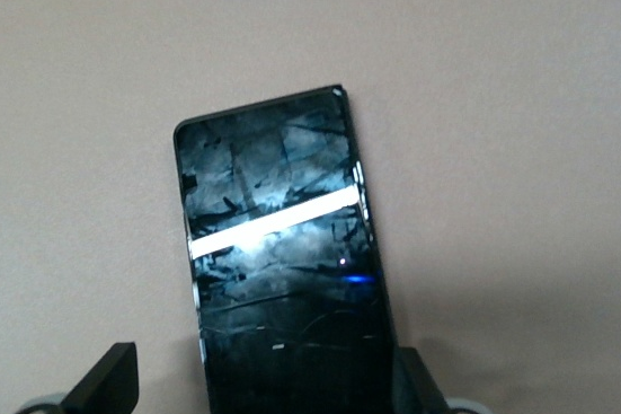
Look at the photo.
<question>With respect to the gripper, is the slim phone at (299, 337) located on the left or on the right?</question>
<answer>Right</answer>
